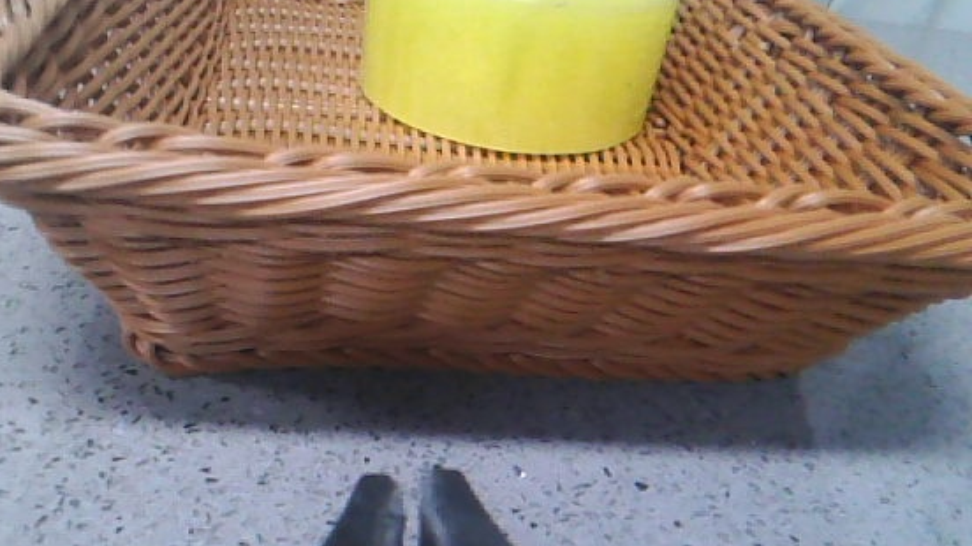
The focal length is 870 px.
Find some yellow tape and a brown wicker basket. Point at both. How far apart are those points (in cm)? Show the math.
Yellow tape: pixel (523, 44), depth: about 27.6 cm
Brown wicker basket: pixel (427, 259), depth: about 16.2 cm
Offset across the image: about 8.4 cm
Depth offset = 27.6 - 16.2 = 11.4 cm
Total distance = sqrt(offset across the image^2 + depth offset^2) = sqrt(8.4^2 + 11.4^2) = 14.2 cm
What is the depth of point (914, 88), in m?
0.231
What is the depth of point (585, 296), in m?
0.177
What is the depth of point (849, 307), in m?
0.185
